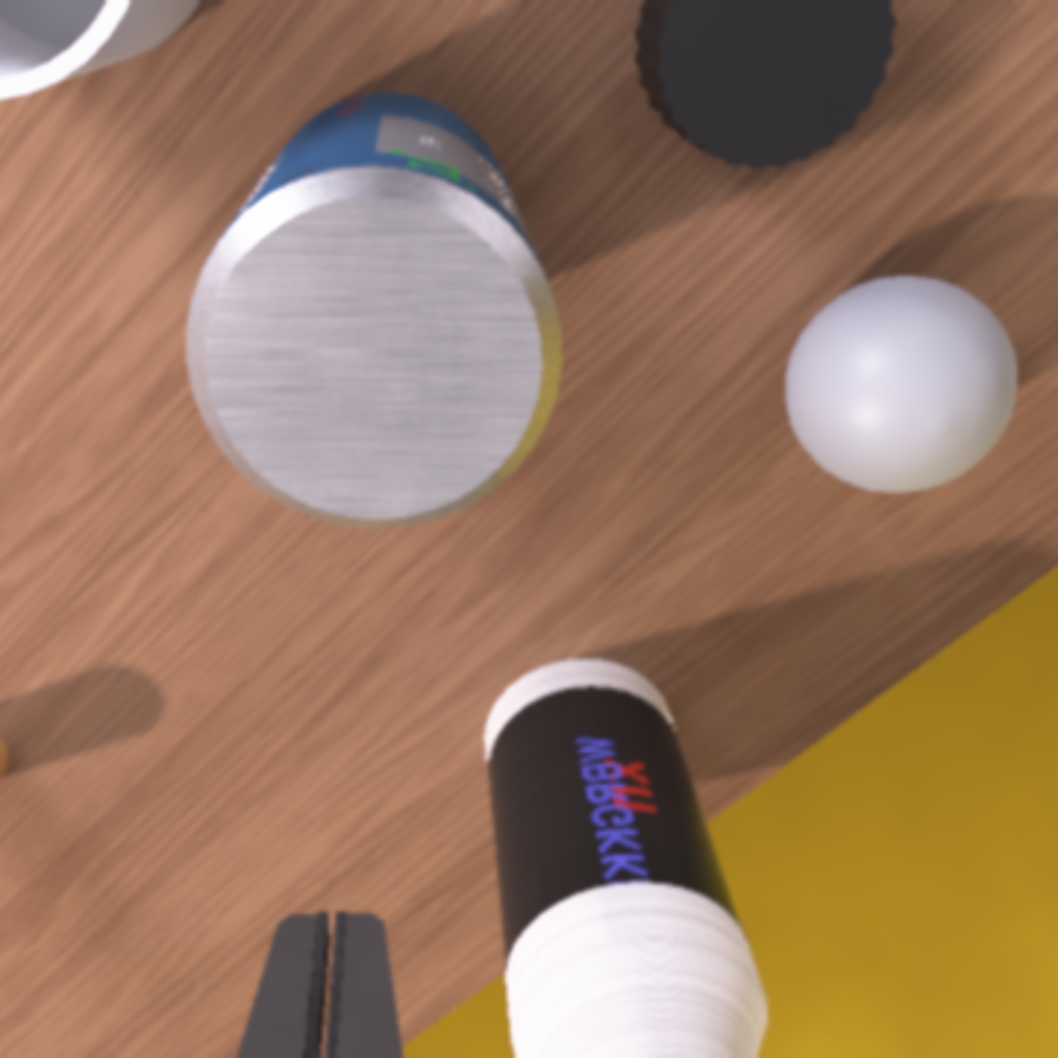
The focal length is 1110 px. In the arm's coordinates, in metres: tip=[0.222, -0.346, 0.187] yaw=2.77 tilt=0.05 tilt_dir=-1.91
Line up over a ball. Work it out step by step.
Ball: at (900, 383)
Spot straight below the gripper: (379, 369)
Error right in the picture ≈ 0.127 m
Error up in the picture ≈ 0.015 m
Picture right, in the arm's axes = (cos(yaw), sin(yaw)) = (cos(2.77), sin(2.77)) = (-0.932, 0.363)
Picture up, in the arm's axes = (-sin(yaw), cos(yaw)) = (-0.363, -0.932)
Move = error right × picture right + error up × picture up = 0.127 × (-0.932, 0.363) + 0.015 × (-0.363, -0.932) = (-0.124, 0.032) m
Goal = tip + move = (0.222, -0.346) + (-0.124, 0.032) = (0.098, -0.314) m
Length of the move = √((-0.124)² + 0.032²) = 0.128 m
Lined up already (within 0.02 m)? 0.128 ≥ 0.02, so no
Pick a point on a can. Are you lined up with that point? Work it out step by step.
Can: at (377, 321)
Spot straight below the gripper: (379, 369)
Error right in the picture ≈ 0.004 m
Error up in the picture ≈ 0.051 m
Picture right, in the arm's axes = (cos(yaw), sin(yaw)) = (cos(2.77), sin(2.77)) = (-0.932, 0.363)
Picture up, in the arm's axes = (-sin(yaw), cos(yaw)) = (-0.363, -0.932)
Move = error right × picture right + error up × picture up = 0.004 × (-0.932, 0.363) + 0.051 × (-0.363, -0.932) = (-0.022, -0.046) m
Goal = tip + move = (0.222, -0.346) + (-0.022, -0.046) = (0.200, -0.392) m
Length of the move = √((-0.022)² + (-0.046)²) = 0.051 m
Lined up (within 0.02 m)? 0.051 ≥ 0.02, so no
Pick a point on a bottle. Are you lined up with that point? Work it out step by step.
Bottle: at (612, 877)
Spot straight below the gripper: (379, 369)
Error right in the picture ≈ 0.059 m
Error up in the picture ≈ -0.100 m
Picture right, in the arm's axes = (cos(yaw), sin(yaw)) = (cos(2.77), sin(2.77)) = (-0.932, 0.363)
Picture up, in the arm's axes = (-sin(yaw), cos(yaw)) = (-0.363, -0.932)
Move = error right × picture right + error up × picture up = 0.059 × (-0.932, 0.363) + (-0.100) × (-0.363, -0.932) = (-0.019, 0.115) m
Goal = tip + move = (0.222, -0.346) + (-0.019, 0.115) = (0.203, -0.231) m
Length of the move = √((-0.019)² + 0.115²) = 0.117 m
Lined up (within 0.02 m)? 0.117 ≥ 0.02, so no
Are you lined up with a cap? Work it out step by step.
Cap: at (762, 72)
Spot straight below the gripper: (379, 369)
Error right in the picture ≈ 0.090 m
Error up in the picture ≈ 0.083 m
Picture right, in the arm's axes = (cos(yaw), sin(yaw)) = (cos(2.77), sin(2.77)) = (-0.932, 0.363)
Picture up, in the arm's axes = (-sin(yaw), cos(yaw)) = (-0.363, -0.932)
Move = error right × picture right + error up × picture up = 0.090 × (-0.932, 0.363) + 0.083 × (-0.363, -0.932) = (-0.114, -0.045) m
Goal = tip + move = (0.222, -0.346) + (-0.114, -0.045) = (0.108, -0.391) m
Length of the move = √((-0.114)² + (-0.045)²) = 0.123 m
Lined up (within 0.02 m)? 0.123 ≥ 0.02, so no
